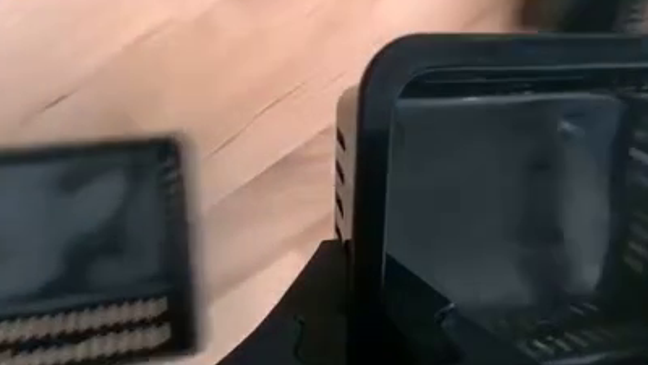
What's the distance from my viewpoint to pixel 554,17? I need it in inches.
From where the picture was taken, pixel 554,17 is about 13.1 in away.
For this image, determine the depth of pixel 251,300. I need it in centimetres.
Pixel 251,300 appears at a camera distance of 34.1 cm.
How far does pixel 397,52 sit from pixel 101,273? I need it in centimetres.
From pixel 101,273 to pixel 397,52 it is 26.9 cm.
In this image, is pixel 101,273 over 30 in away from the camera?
No
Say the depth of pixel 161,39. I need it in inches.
The distance from the camera to pixel 161,39 is 11.3 in.
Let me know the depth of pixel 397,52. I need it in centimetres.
From where the picture was taken, pixel 397,52 is about 8.1 cm away.
